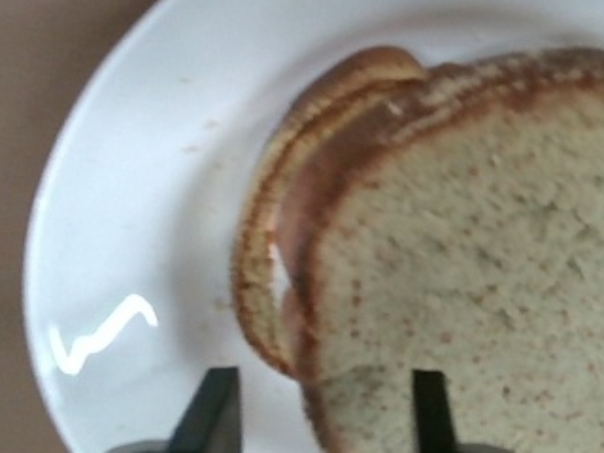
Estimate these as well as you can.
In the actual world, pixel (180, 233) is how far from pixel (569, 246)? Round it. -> 0.10 m.
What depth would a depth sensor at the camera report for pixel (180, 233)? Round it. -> 0.19 m.
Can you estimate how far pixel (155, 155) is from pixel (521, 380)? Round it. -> 0.10 m.
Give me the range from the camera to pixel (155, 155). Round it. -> 0.18 m.
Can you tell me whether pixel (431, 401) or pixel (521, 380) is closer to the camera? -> Pixel (431, 401).
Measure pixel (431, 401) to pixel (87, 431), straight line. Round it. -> 0.10 m.
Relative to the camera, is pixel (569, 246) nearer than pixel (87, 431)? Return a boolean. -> True
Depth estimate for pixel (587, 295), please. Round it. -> 0.17 m.
